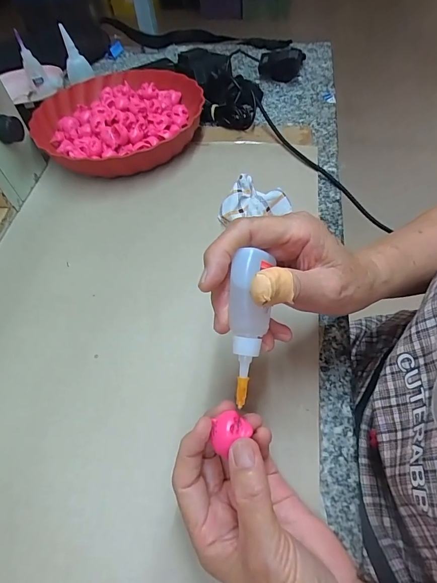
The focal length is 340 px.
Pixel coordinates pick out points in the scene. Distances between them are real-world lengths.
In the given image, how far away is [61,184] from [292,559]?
0.483 metres

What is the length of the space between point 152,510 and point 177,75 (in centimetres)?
58.4

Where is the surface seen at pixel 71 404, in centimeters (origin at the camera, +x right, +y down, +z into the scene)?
(-12.7, 9.8, 29.2)

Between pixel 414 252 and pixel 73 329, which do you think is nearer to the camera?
pixel 414 252

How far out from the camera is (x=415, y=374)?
0.770 feet

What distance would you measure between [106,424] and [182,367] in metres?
0.077

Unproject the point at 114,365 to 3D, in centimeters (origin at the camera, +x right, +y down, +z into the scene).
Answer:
(-9.6, 6.8, 30.9)

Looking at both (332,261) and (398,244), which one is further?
(398,244)

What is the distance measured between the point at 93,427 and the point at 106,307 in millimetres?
122

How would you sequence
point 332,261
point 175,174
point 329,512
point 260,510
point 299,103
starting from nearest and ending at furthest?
point 260,510 → point 332,261 → point 329,512 → point 175,174 → point 299,103

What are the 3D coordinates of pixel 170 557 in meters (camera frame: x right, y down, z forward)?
(-0.032, 0.176, 0.224)

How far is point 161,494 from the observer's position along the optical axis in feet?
0.815

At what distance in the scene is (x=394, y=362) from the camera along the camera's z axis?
0.820 ft

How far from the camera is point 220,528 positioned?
7.91 inches

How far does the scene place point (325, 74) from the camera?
62.3 cm

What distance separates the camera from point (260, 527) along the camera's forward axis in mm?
173

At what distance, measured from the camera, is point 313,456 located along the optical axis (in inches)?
10.29

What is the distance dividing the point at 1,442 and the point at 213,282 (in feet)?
0.781

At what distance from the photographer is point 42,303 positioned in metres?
0.363

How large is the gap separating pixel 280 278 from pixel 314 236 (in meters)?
0.039

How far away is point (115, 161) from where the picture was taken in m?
0.422

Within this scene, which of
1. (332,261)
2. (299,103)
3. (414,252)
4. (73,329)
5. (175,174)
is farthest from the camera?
(299,103)
